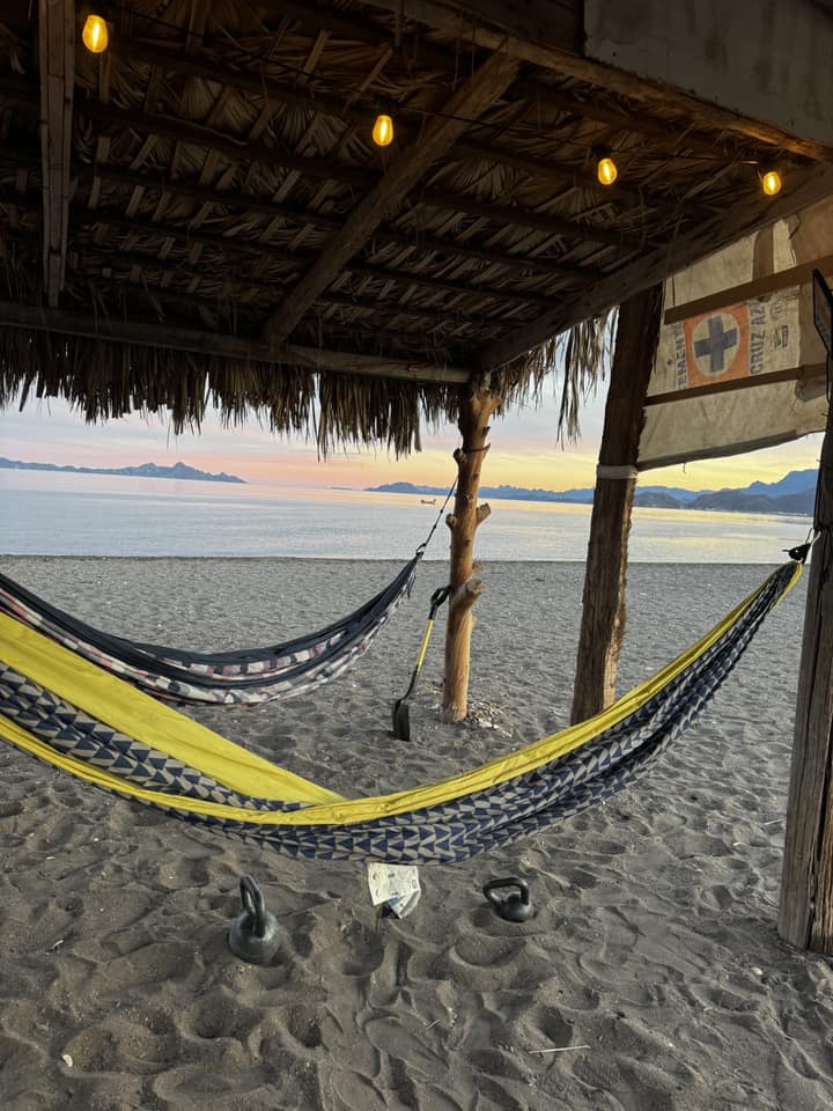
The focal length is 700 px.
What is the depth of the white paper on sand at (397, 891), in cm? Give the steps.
Edge pixels: (393, 864), (393, 918)
Real size ≈ 11.5 cm
Size in pixels = 918 - 864 = 54 px
Depth = focal length × real size / size in pixels = 700 × 11.5 / 54 = 149.1 cm
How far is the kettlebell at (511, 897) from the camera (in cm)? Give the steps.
Edge pixels: (482, 894), (530, 894)
Real size ≈ 10.2 cm
Size in pixels = 530 - 482 = 48 px
Depth = focal length × real size / size in pixels = 700 × 10.2 / 48 = 148.7 cm
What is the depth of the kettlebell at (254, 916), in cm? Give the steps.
Edge pixels: (255, 881), (239, 958)
Real size ≈ 14.9 cm
Size in pixels = √((255 - 239)² + (958 - 881)²) = 79 px
Depth = focal length × real size / size in pixels = 700 × 14.9 / 79 = 132.0 cm
